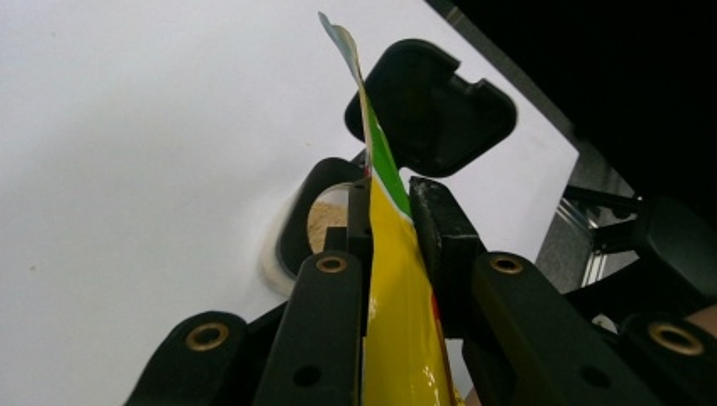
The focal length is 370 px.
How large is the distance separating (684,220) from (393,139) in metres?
0.340

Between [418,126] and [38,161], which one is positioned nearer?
[418,126]

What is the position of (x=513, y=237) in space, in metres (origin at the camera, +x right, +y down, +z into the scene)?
(0.152, 0.034, 0.359)

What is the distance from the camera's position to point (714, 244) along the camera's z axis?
36.3cm

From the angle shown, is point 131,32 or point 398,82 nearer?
point 398,82

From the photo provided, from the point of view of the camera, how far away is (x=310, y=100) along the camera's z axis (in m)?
0.312

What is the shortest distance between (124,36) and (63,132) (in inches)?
3.34

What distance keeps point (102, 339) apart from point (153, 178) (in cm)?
10.3

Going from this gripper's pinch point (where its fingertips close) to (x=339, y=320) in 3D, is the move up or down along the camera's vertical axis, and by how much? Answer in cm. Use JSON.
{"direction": "down", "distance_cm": 1.7}

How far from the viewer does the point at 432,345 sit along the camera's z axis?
0.072 m

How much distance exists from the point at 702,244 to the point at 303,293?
451 mm

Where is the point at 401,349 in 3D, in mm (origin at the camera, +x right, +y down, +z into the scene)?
(8, 28, 71)

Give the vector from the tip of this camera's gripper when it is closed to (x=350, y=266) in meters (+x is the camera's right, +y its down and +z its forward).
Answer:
(-0.011, 0.011, -0.035)

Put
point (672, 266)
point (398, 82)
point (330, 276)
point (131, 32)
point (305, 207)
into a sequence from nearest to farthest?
1. point (330, 276)
2. point (398, 82)
3. point (305, 207)
4. point (131, 32)
5. point (672, 266)

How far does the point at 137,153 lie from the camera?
0.248 meters

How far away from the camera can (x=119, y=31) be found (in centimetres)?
26.5

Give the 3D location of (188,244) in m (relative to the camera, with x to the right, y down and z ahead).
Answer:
(-0.114, 0.028, 0.246)

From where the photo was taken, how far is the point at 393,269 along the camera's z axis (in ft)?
0.273

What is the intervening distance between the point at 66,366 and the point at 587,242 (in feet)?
5.172

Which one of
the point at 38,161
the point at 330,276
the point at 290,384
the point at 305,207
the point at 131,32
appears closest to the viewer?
the point at 290,384

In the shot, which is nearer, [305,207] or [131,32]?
[305,207]

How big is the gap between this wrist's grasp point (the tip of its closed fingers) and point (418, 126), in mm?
94

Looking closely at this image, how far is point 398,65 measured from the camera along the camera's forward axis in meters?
0.167

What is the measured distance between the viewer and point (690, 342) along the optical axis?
0.198 feet

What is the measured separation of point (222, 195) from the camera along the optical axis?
26.3cm

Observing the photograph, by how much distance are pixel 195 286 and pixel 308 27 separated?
24.1 cm

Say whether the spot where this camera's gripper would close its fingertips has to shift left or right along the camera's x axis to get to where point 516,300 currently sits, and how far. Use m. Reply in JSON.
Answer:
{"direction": "right", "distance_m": 0.018}
